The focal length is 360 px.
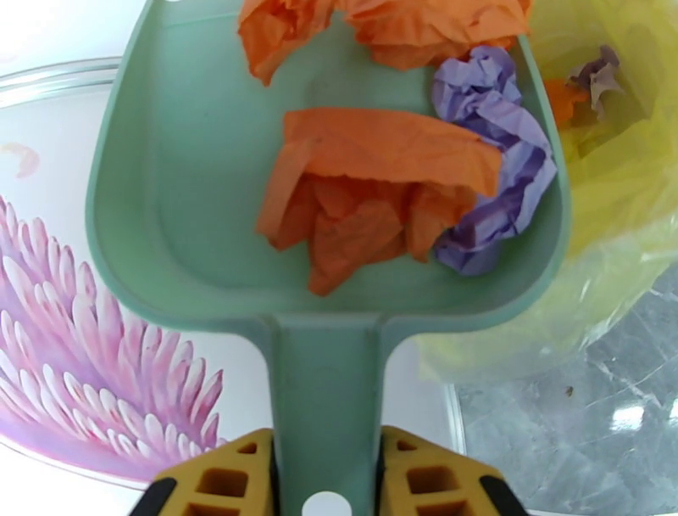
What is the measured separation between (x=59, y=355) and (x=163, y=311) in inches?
12.89

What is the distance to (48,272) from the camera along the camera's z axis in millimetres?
288

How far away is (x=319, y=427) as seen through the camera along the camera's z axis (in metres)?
0.073

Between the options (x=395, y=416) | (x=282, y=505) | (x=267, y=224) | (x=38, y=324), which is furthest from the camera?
(x=395, y=416)

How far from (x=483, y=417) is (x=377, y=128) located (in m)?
0.446

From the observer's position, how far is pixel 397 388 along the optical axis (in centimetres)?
46.9

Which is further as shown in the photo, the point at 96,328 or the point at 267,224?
the point at 96,328

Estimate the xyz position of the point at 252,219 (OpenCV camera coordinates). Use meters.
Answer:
(-0.025, -0.014, 0.111)

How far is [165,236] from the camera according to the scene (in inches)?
4.34

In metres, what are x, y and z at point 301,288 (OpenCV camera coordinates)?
(-0.009, 0.007, 0.111)

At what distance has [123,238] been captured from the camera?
0.306ft

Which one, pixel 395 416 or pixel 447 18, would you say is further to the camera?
pixel 395 416

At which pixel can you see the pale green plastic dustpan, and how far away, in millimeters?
[186,211], 111 millimeters

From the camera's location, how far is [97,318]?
0.313 m

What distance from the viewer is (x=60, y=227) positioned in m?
0.302

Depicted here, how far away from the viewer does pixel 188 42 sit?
4.28 inches

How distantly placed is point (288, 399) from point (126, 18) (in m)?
0.424

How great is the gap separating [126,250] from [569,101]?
0.376 m
